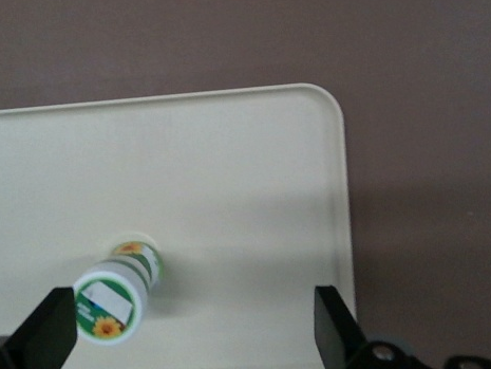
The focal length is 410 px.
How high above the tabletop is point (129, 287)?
0.086 m
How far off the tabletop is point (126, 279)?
0.084 m
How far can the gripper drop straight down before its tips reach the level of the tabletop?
0.211 m
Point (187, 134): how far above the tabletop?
0.000 m
